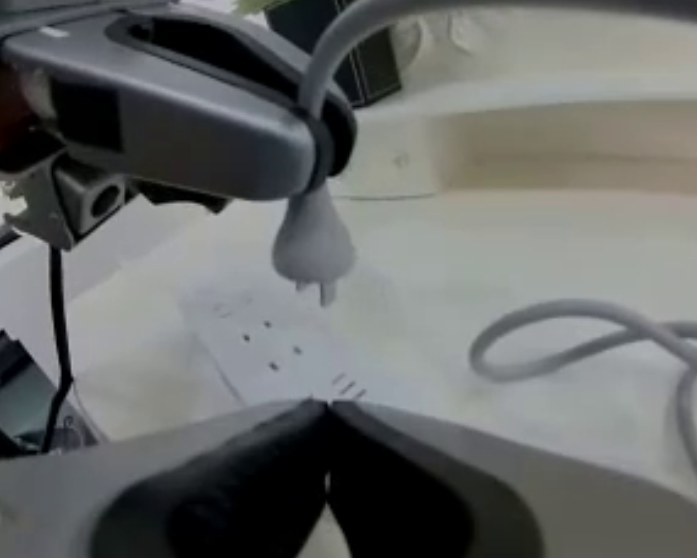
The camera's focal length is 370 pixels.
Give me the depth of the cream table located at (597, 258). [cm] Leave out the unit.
22.1

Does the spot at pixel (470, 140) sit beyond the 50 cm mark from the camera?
No

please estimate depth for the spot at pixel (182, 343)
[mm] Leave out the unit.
260

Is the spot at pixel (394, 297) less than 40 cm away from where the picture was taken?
Yes

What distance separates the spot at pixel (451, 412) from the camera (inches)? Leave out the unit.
6.6

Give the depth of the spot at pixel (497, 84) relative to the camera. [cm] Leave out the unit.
31.1

